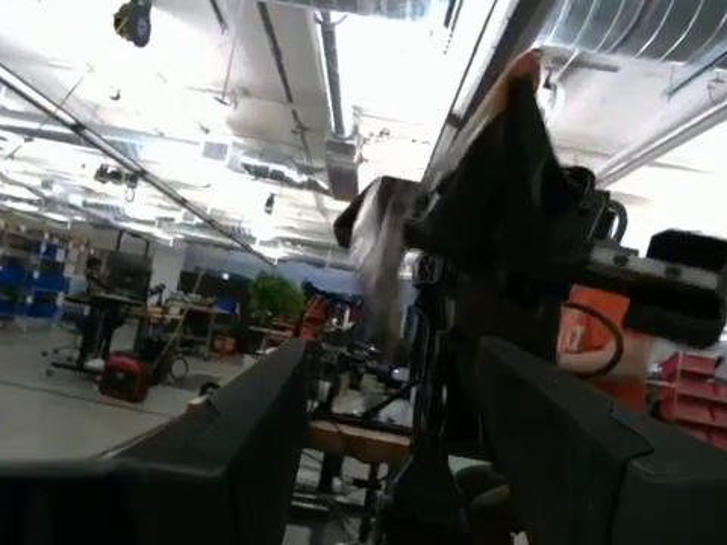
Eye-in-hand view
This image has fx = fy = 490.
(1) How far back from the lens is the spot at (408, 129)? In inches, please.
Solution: approx. 156.9 in
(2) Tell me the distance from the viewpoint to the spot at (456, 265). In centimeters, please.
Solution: approx. 22.7 cm
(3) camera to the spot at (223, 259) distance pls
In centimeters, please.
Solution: approx. 567.3 cm
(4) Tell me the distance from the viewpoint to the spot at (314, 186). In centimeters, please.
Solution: approx. 549.9 cm
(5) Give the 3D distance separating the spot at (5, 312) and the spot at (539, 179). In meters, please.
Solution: approx. 6.327 m
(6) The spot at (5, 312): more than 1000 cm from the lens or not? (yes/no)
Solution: no
